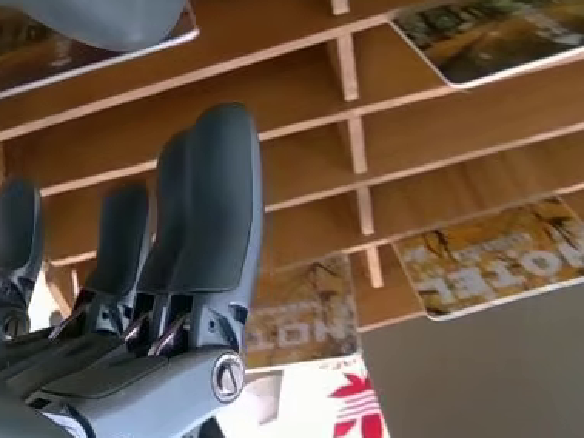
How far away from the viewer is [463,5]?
0.566 feet

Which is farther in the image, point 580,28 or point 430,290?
point 430,290

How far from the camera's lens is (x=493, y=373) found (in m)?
0.354

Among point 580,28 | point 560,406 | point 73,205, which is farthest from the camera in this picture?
point 560,406

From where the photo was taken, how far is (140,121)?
0.189 m

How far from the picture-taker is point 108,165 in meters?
0.182

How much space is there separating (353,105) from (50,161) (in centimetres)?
8.7

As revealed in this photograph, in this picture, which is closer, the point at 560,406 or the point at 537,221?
the point at 537,221

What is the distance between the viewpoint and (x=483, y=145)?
0.208m

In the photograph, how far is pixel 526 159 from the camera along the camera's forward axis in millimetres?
230

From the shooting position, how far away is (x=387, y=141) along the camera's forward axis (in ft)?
0.688

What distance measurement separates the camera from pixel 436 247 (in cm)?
21.9

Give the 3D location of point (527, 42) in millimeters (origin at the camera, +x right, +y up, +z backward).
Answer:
(50, 38, -153)

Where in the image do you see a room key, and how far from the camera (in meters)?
[549,20], 0.158 meters

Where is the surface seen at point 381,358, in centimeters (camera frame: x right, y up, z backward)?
(4.7, -7.6, -37.2)

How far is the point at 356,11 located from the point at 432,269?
83mm

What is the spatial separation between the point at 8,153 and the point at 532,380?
277mm

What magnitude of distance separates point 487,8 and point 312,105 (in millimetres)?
49
